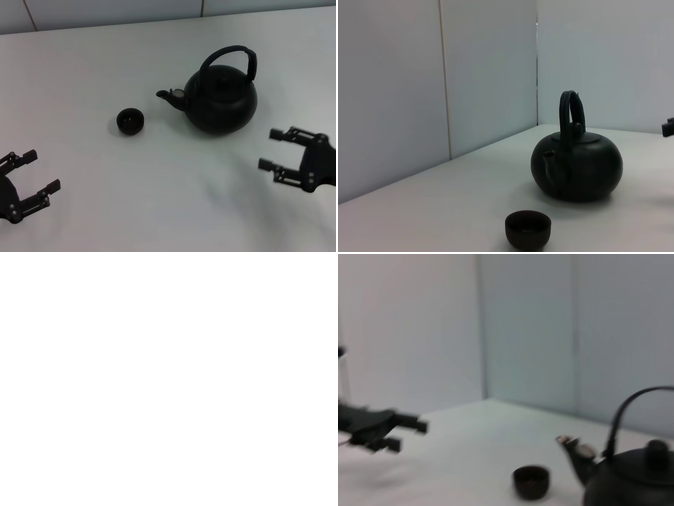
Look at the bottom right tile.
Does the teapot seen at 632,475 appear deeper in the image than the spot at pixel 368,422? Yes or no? no
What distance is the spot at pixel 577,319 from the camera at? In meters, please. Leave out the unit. 0.711
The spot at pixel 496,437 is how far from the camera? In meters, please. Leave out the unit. 0.671
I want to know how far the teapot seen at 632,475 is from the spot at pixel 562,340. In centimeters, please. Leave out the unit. 52.2
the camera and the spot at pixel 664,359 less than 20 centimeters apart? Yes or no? no
